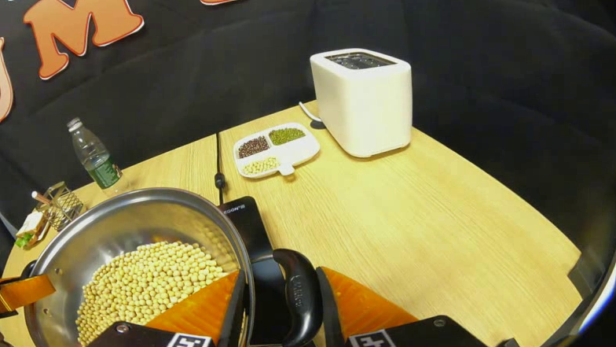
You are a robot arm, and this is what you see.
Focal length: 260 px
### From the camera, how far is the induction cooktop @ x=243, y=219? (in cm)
Approximately 27.6 centimetres.

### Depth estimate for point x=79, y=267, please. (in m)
I'd estimate 0.183 metres.

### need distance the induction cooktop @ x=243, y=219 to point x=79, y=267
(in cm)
Roughly 22.4 centimetres in a straight line.

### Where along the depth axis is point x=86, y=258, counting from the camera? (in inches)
7.7 inches.

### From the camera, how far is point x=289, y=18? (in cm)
I'd say 54.0 centimetres.

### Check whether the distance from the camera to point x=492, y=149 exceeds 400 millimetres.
Yes.

